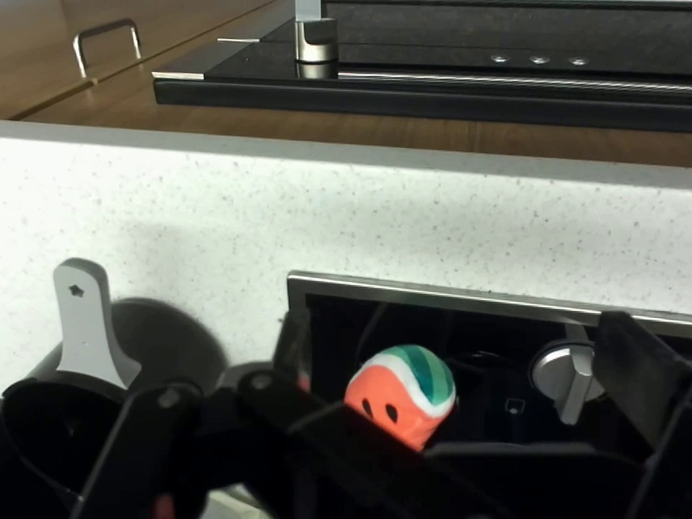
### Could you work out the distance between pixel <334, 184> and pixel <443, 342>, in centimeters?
11.2 cm

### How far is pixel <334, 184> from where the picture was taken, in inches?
10.7 in

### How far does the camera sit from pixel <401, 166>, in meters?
0.263 m

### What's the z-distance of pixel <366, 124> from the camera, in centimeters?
38.2 cm

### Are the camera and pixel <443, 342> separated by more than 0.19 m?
yes

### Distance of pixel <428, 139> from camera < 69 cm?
yes

